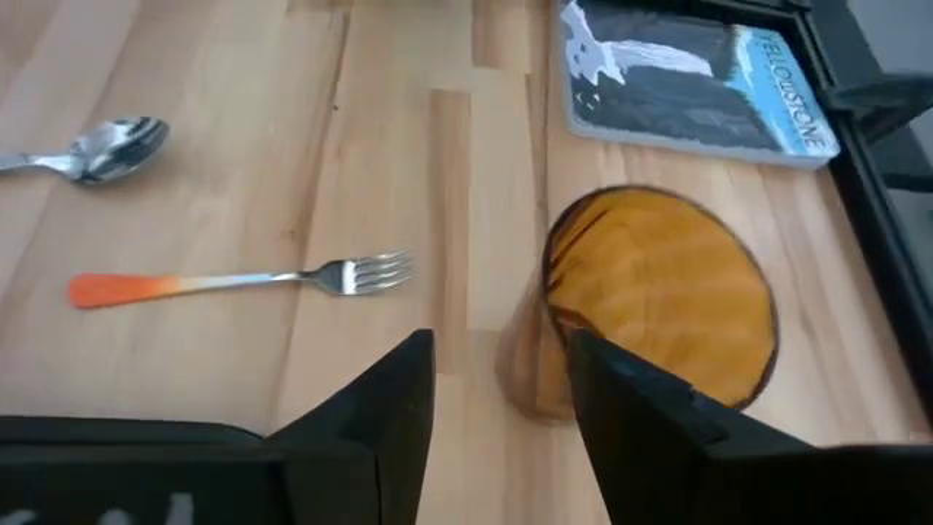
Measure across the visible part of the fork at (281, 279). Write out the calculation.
Physical size: about 17.5 cm
Opposite edges: (69, 294), (413, 271)
Apparent size = sqrt((413 - 69)^2 + (294 - 271)^2) = 345 px
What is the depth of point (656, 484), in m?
0.068
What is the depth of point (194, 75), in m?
0.307
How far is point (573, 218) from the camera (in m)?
0.184
